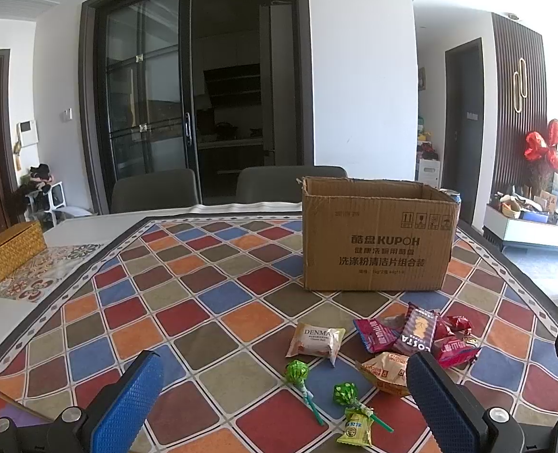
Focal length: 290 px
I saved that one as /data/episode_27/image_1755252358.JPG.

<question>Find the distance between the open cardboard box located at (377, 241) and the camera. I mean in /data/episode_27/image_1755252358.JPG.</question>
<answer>Judging by eye, the open cardboard box located at (377, 241) is 39.5 centimeters from the camera.</answer>
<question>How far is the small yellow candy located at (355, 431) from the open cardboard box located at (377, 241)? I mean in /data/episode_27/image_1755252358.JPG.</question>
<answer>The Euclidean distance from the small yellow candy located at (355, 431) to the open cardboard box located at (377, 241) measures 26.0 centimeters.</answer>
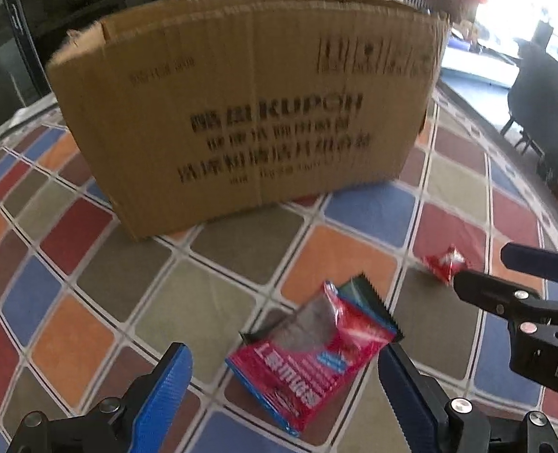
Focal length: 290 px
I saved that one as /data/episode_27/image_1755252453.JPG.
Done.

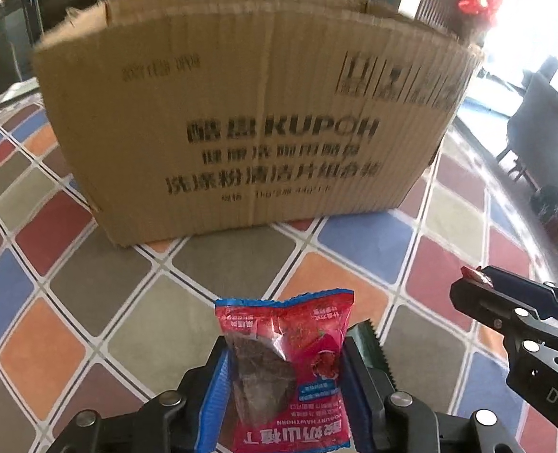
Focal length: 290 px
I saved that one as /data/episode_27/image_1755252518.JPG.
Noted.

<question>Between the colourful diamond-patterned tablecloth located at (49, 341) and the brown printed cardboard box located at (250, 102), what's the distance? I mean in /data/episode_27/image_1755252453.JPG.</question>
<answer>Between the colourful diamond-patterned tablecloth located at (49, 341) and the brown printed cardboard box located at (250, 102), the distance is 22.0 centimeters.</answer>
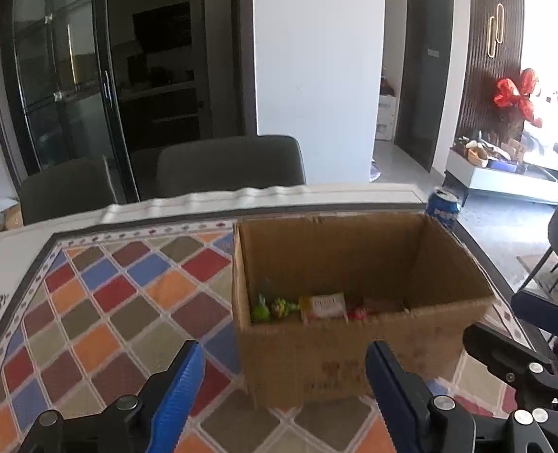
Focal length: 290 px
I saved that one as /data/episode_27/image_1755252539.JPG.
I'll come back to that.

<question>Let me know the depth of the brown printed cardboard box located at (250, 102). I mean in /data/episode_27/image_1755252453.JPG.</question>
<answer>The image puts the brown printed cardboard box located at (250, 102) at a depth of 14.9 centimeters.</answer>
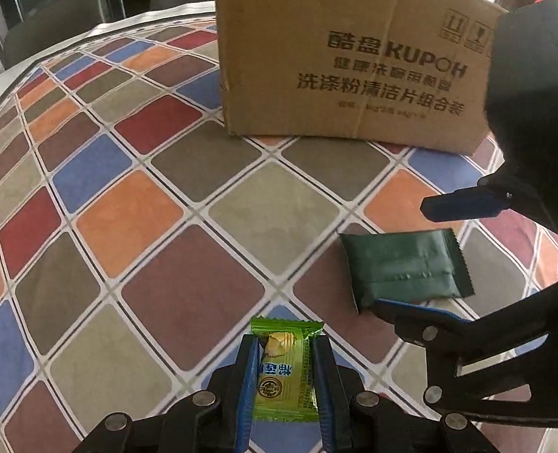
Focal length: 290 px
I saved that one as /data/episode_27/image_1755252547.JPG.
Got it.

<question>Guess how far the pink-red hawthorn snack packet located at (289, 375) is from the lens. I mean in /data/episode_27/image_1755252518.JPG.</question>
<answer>From where the picture was taken, the pink-red hawthorn snack packet located at (289, 375) is about 10.4 centimeters away.</answer>
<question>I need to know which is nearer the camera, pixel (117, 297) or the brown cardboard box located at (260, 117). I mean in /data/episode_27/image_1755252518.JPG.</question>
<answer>Of pixel (117, 297) and the brown cardboard box located at (260, 117), nearest the camera position is the brown cardboard box located at (260, 117).</answer>
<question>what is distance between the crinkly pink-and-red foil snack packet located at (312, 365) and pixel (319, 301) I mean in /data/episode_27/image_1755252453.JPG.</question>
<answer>The distance from the crinkly pink-and-red foil snack packet located at (312, 365) to pixel (319, 301) is 3.8 centimeters.</answer>
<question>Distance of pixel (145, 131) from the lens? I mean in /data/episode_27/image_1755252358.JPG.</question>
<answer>From where the picture was taken, pixel (145, 131) is about 174.1 centimeters away.</answer>
